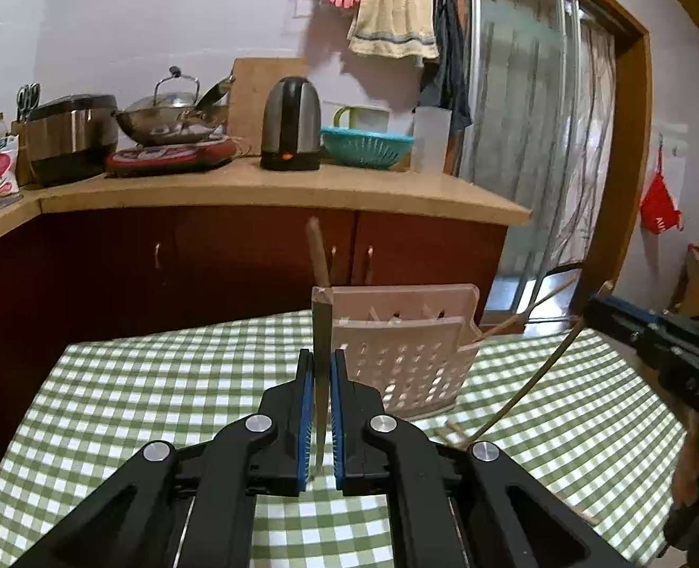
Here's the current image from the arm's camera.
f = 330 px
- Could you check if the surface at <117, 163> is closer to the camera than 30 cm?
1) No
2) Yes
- 1
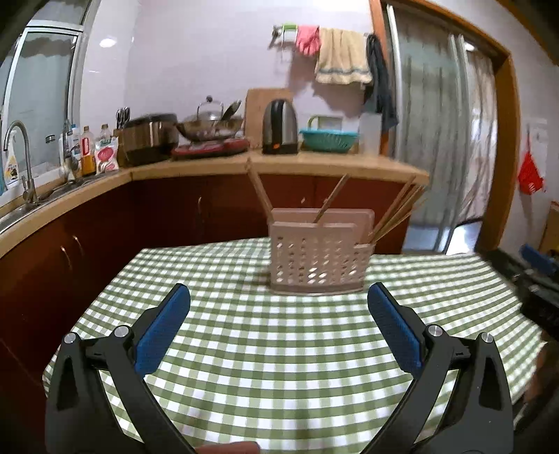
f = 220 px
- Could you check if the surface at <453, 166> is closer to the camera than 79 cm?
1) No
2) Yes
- 1
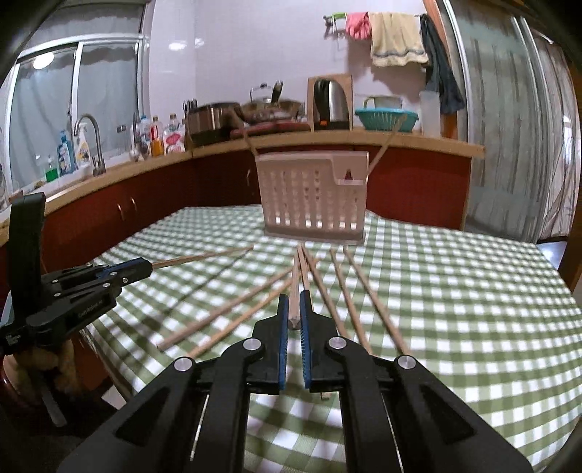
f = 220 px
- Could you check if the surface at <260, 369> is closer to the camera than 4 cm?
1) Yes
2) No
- 2
